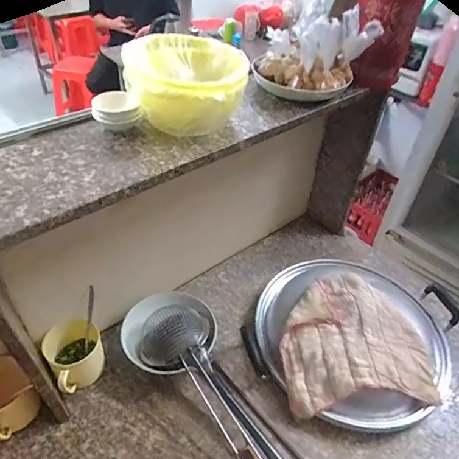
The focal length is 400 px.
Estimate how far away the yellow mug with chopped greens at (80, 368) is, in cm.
75.9
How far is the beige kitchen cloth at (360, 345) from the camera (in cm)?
76.3
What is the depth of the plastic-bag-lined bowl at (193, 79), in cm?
60.0
